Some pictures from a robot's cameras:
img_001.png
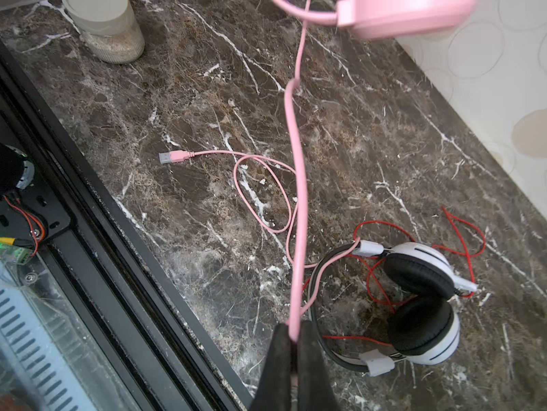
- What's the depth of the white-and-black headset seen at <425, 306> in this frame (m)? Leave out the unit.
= 0.325
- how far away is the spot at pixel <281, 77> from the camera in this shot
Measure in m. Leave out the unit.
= 0.462
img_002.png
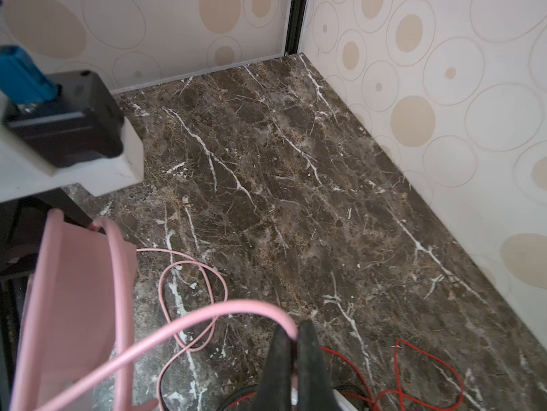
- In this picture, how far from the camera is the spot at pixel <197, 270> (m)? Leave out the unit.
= 0.403
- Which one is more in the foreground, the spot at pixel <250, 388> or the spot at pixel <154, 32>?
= spot at pixel <250, 388>
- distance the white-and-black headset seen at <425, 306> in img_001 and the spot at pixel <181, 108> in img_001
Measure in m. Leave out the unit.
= 0.489
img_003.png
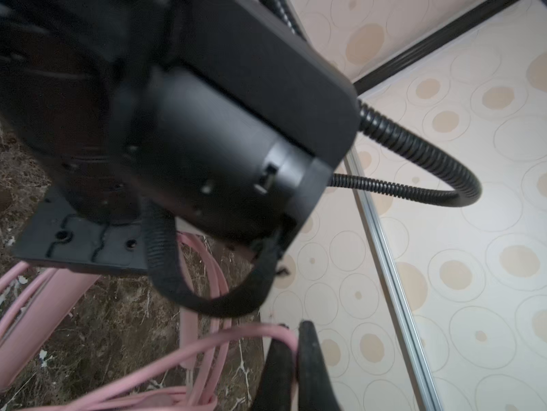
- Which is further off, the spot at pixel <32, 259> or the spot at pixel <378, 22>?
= spot at pixel <378, 22>
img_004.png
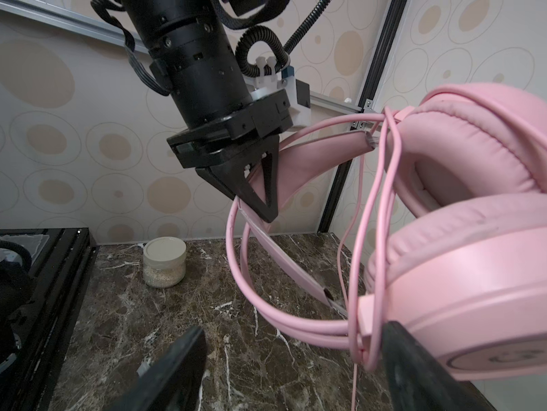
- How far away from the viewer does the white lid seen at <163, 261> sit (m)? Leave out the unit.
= 0.478
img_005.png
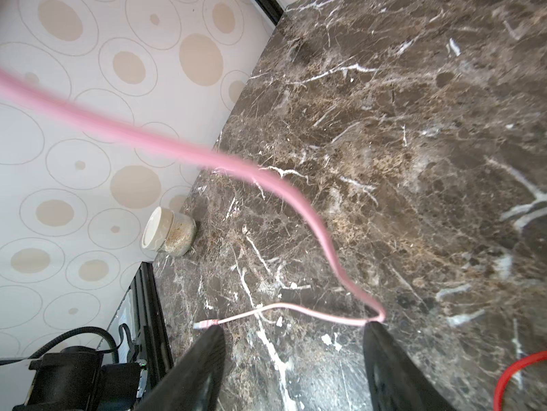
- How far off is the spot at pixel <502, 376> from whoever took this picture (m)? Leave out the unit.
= 0.123
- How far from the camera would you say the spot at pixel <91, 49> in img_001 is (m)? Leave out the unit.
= 0.385
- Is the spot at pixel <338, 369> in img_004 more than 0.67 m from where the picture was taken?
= No.
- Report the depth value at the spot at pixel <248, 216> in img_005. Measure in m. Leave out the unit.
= 0.378
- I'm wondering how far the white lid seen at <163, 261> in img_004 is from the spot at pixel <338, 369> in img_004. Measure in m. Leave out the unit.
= 0.391
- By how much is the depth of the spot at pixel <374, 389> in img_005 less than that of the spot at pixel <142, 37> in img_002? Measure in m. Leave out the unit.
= 0.459
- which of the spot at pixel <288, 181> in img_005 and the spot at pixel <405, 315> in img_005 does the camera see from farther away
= spot at pixel <288, 181> in img_005
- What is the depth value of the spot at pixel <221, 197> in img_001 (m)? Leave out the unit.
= 0.377
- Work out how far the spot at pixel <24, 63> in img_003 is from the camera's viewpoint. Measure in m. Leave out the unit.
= 0.069
